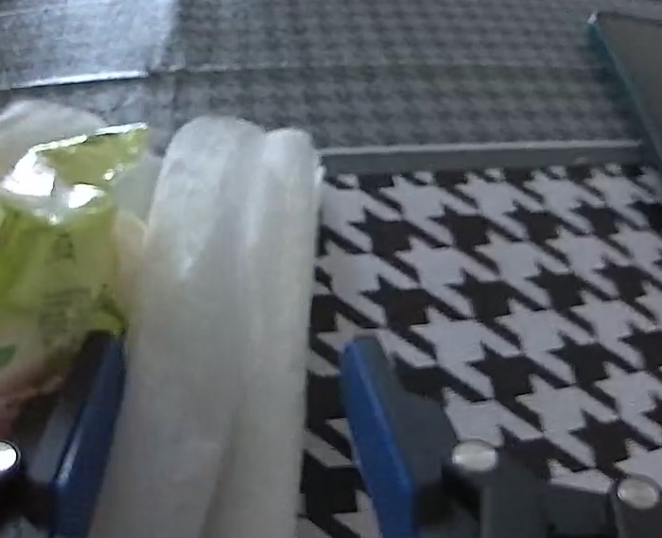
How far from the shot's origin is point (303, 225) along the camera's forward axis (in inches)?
5.45

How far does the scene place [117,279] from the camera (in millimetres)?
113

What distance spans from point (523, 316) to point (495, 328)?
0.40 inches

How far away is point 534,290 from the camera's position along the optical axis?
0.163 meters

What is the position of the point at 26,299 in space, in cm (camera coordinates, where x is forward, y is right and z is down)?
(10.3, -5.9, 0.7)

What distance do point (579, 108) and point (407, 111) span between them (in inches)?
2.89

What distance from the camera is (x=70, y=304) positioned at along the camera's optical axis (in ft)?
0.347

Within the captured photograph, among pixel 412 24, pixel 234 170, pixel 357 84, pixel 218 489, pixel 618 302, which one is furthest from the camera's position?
pixel 412 24

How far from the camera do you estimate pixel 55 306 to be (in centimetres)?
10.5

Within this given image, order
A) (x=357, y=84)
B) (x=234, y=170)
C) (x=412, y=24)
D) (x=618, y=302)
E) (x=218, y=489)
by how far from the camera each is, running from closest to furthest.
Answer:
(x=218, y=489) → (x=234, y=170) → (x=618, y=302) → (x=357, y=84) → (x=412, y=24)

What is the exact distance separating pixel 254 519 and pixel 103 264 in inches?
2.34

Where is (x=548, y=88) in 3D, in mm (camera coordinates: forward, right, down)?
(215, 90, -69)

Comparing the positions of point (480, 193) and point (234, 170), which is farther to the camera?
point (480, 193)

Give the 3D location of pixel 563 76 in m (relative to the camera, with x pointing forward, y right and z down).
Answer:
(0.220, 0.100, -0.076)

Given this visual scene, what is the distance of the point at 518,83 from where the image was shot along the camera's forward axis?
21.4cm

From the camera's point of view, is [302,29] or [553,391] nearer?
[553,391]

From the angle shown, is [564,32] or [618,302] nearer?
[618,302]

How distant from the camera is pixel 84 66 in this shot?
0.665 feet

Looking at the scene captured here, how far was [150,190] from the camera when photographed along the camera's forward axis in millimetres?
129

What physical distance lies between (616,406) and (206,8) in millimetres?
217

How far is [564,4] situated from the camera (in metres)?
0.255

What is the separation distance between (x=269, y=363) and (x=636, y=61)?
19.8 centimetres

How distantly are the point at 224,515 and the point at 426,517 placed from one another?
0.152 feet
